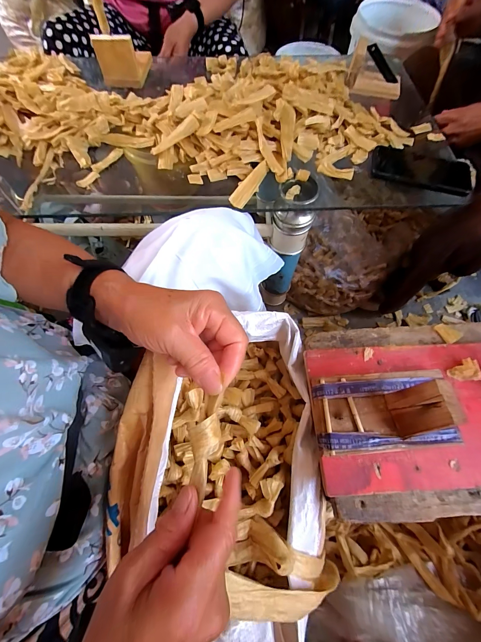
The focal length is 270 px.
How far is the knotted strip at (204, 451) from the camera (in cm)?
20.9
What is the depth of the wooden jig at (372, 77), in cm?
59.4
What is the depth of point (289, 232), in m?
0.569
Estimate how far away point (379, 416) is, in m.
0.255
